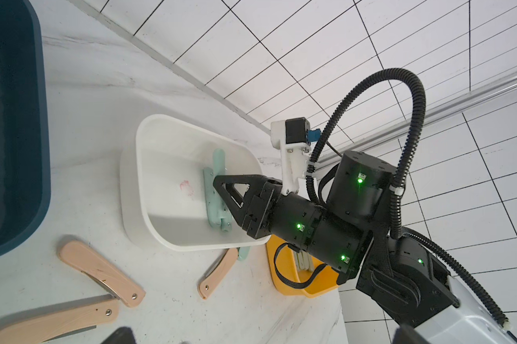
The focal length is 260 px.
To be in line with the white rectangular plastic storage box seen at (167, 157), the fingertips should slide 0.14 metres to the left.
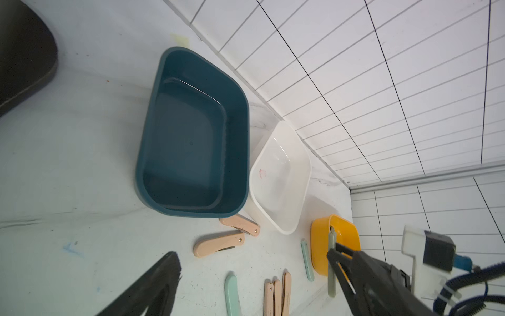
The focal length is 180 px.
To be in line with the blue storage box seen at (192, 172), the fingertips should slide 0.12 metres to the left.
